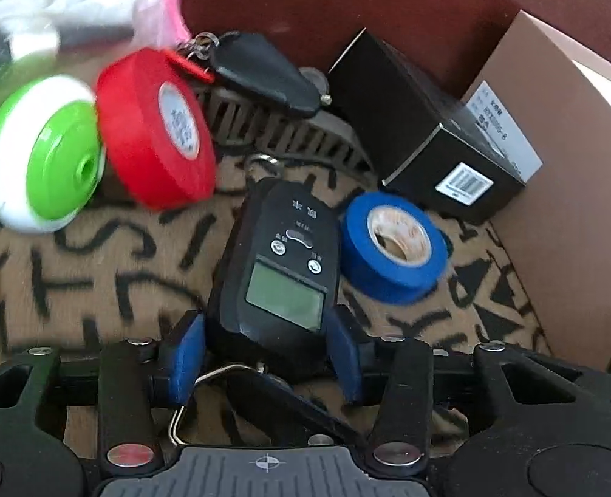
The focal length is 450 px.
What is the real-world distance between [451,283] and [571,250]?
0.079 metres

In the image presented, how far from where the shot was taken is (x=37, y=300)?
0.144 meters

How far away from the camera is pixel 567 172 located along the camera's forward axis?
23.6cm

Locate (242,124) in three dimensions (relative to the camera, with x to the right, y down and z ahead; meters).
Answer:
(-0.033, -0.066, 0.236)

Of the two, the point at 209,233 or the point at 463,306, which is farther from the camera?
the point at 463,306

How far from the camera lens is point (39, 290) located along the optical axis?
0.147 m

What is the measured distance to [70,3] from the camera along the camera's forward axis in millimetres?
153

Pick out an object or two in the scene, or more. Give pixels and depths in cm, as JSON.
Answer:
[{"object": "digital hanging scale", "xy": [276, 276], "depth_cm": 16.0}]

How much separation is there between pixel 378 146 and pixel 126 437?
0.648ft

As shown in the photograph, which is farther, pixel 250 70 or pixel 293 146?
pixel 293 146

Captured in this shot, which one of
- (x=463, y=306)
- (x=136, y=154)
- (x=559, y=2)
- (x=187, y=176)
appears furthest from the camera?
(x=559, y=2)

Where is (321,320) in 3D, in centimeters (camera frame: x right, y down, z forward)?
(0.6, 2.6, 16.0)

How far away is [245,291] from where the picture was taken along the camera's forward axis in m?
0.150

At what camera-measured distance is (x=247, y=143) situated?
0.815 feet

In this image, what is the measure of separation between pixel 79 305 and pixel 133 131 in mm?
69

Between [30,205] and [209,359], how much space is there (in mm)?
84

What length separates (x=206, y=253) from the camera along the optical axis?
0.192 m

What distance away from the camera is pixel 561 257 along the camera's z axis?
0.244 meters
